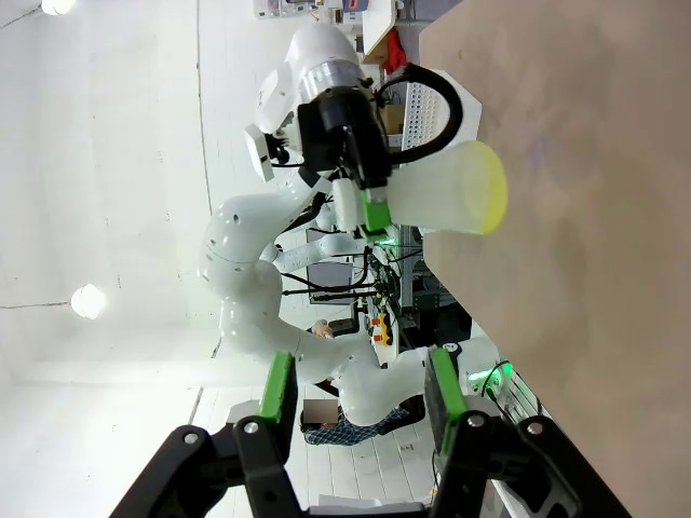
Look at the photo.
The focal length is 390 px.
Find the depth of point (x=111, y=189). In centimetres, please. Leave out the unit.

386.2

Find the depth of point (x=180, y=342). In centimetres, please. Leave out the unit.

424.0

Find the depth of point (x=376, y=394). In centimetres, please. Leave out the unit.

82.3

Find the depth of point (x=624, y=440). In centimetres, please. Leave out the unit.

30.5

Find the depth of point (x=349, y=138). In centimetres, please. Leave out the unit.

35.7

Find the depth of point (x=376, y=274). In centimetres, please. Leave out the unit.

241.5

